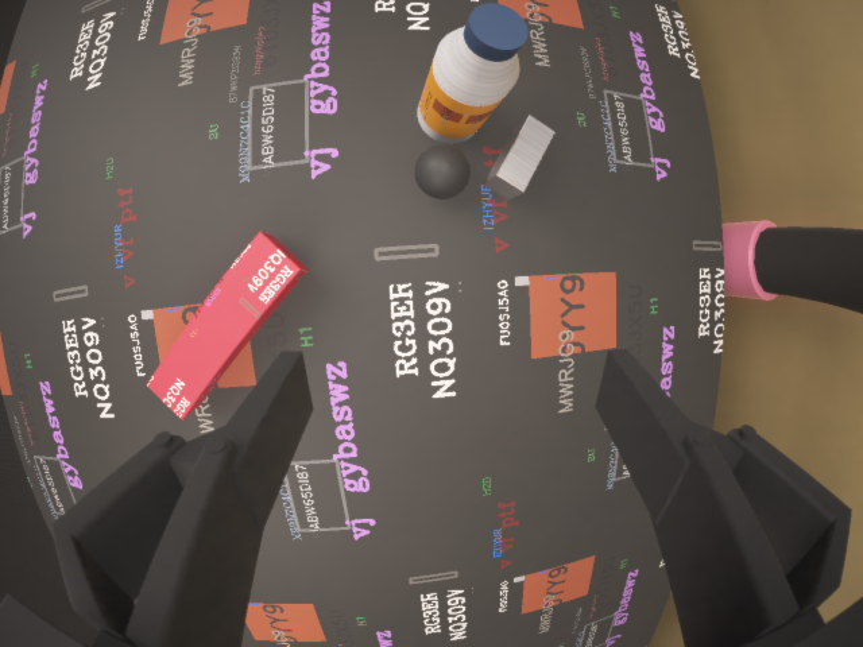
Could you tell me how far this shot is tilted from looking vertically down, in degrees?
approx. 11°
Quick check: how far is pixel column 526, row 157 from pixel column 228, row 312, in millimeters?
approx. 228 millimeters
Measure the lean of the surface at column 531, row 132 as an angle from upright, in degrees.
approx. 90°
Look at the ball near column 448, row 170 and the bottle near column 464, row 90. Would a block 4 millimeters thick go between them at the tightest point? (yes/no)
yes
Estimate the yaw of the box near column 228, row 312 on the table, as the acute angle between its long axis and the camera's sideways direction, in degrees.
approx. 47°
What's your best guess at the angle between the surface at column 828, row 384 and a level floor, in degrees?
approx. 90°
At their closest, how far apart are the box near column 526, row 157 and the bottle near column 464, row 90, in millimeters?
approx. 25 millimeters
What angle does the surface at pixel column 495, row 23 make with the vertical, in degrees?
approx. 90°
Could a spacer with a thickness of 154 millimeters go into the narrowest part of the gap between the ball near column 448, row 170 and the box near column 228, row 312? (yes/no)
no
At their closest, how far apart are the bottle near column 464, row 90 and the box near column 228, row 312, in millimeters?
approx. 134 millimeters
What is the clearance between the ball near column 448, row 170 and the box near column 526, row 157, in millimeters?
approx. 15 millimeters
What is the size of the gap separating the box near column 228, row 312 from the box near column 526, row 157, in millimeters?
approx. 144 millimeters
